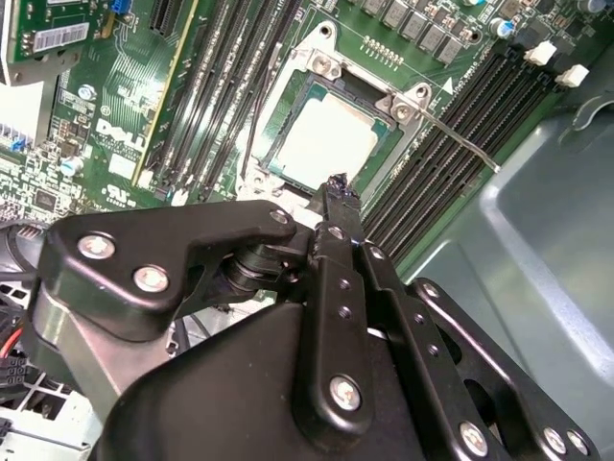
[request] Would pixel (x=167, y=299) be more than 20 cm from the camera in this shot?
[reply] No.
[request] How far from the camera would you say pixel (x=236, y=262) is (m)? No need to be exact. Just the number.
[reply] 0.11
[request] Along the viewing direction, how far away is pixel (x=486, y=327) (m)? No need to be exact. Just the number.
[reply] 0.17
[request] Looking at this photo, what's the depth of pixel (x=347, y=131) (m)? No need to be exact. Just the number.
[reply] 0.19
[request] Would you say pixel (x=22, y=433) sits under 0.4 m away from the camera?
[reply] Yes.
